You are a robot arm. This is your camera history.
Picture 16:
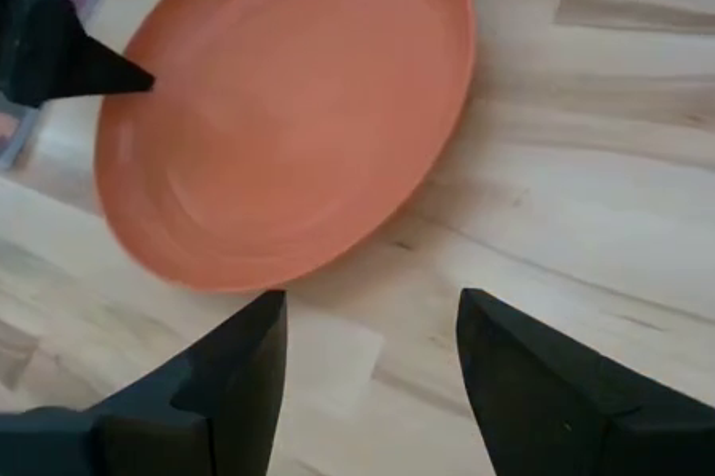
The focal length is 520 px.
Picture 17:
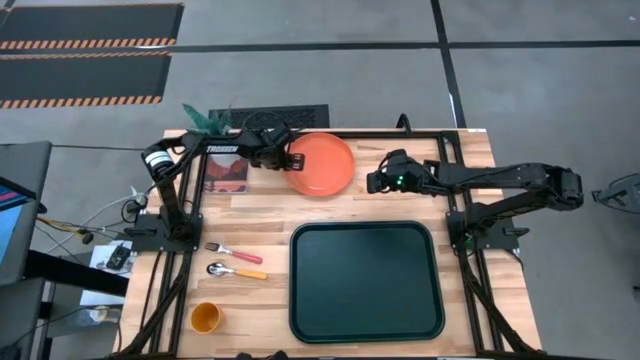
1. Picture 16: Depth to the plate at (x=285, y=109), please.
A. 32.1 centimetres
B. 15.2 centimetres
A
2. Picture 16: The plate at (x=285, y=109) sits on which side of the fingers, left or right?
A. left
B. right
A
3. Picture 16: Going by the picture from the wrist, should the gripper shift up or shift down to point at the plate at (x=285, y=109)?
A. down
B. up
B
